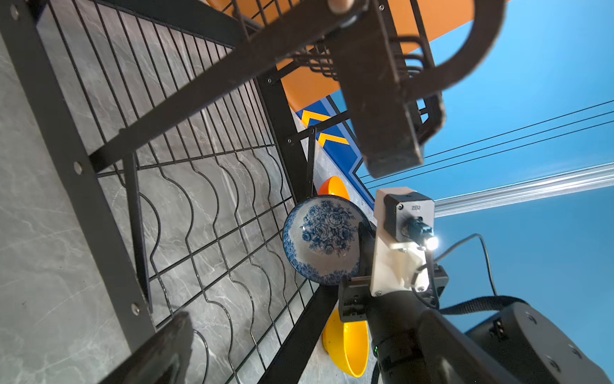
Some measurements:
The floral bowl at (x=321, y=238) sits 352 mm from the camera.
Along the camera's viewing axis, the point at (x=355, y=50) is 78 mm out.
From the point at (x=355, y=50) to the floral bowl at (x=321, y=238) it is 295 mm.
